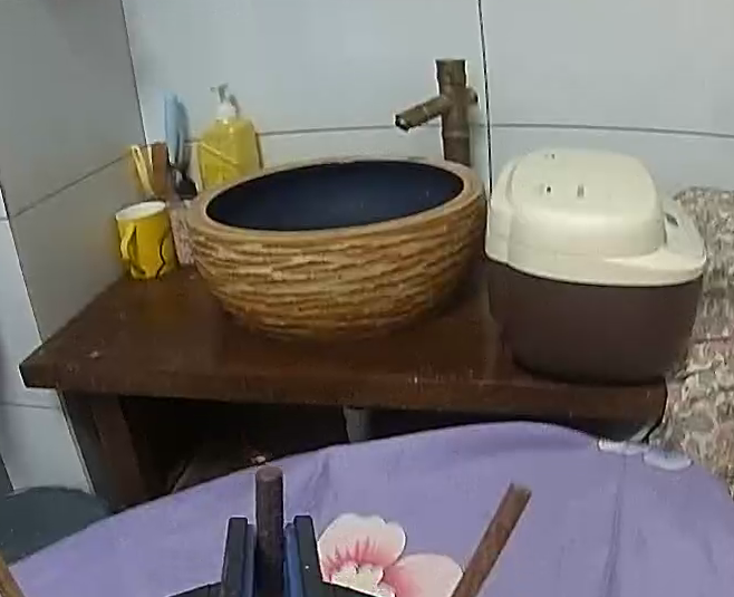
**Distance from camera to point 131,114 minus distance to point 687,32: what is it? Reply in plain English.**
Point 131,114 is more remote from the camera than point 687,32 by 17.7 centimeters.

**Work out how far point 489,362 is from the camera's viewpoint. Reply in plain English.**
The z-distance from the camera to point 489,362 is 73.5 centimeters.

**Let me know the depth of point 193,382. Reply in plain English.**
The camera is separated from point 193,382 by 77.3 centimeters.

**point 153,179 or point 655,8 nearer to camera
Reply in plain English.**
Checking point 153,179 against point 655,8, the one with less depth is point 655,8.

